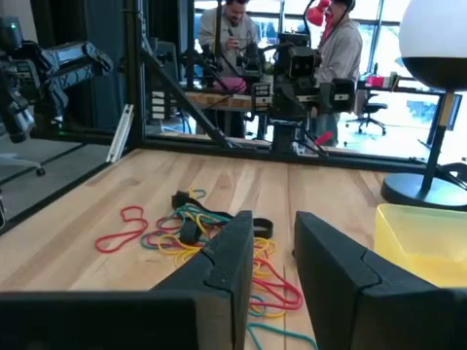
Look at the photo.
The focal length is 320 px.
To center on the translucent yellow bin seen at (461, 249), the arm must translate right.
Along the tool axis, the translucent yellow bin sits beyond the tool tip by 26.8 cm.
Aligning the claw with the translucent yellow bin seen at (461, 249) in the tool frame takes 27.6 cm right and 19.0 cm down.
